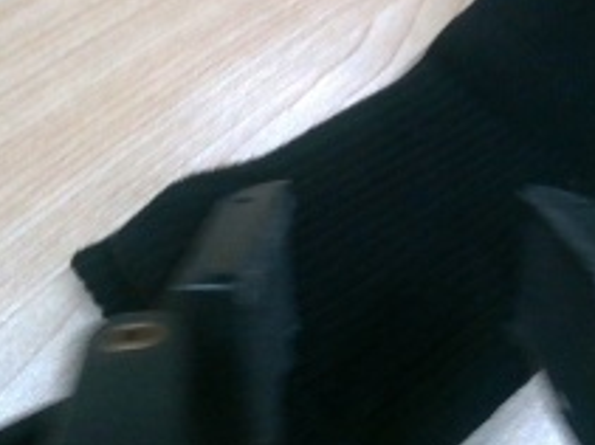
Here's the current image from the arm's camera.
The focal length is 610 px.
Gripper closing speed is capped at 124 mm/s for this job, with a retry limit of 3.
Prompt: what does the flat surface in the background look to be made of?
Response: It looks like pale wood or a wood-effect laminate.

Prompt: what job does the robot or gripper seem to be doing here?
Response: It seems to be reaching for or handling a black ribbed knit item, possibly a sock.

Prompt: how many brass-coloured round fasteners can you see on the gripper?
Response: I can see one, on the left finger.

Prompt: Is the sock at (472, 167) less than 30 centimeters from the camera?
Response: yes

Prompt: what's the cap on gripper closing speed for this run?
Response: The closing speed is capped at 124 mm/s.

